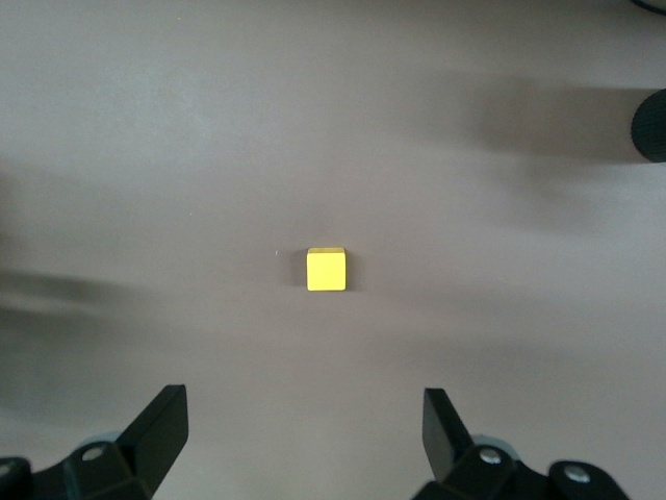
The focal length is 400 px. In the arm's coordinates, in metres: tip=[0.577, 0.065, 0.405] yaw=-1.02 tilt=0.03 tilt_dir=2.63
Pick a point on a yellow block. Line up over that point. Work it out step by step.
Yellow block: at (327, 263)
Spot straight below the gripper: (331, 261)
Gap right in the image ≈ -0.006 m
Gap up in the image ≈ -0.001 m
Image right, in the arm's axes = (cos(yaw), sin(yaw)) = (cos(-1.02), sin(-1.02)) = (0.523, -0.852)
Image up, in the arm's axes = (-sin(yaw), cos(yaw)) = (0.852, 0.523)
Move = gap right · image right + gap up · image up = -0.006 · (0.523, -0.852) + (-0.001) · (0.852, 0.523) = (-0.004, 0.005) m
Goal = tip + move = (0.577, 0.065) + (-0.004, 0.005) = (0.573, 0.070) m
Length of the move = √((-0.004)² + 0.005²) = 0.006 m
Lined up already (within 0.02 m)? 0.006 < 0.02, so yes
